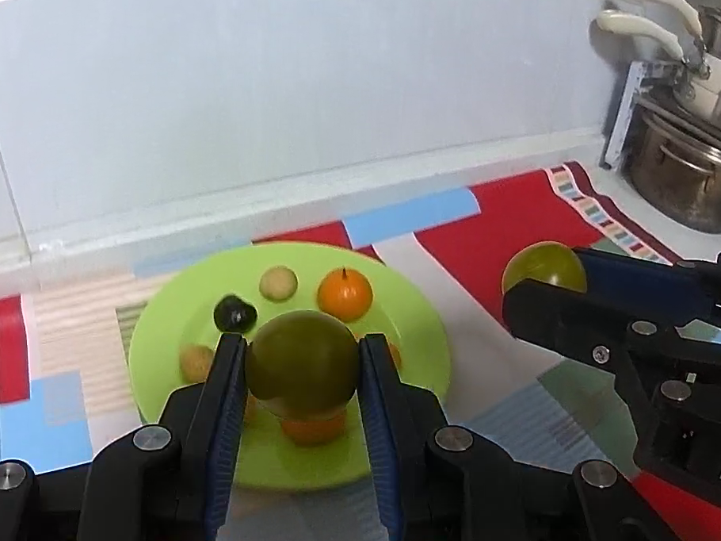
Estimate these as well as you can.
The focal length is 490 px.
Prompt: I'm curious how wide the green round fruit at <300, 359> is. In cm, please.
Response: Approx. 2.6 cm

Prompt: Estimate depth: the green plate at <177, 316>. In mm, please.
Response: Approx. 344 mm

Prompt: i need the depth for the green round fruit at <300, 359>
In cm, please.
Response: Approx. 10.6 cm

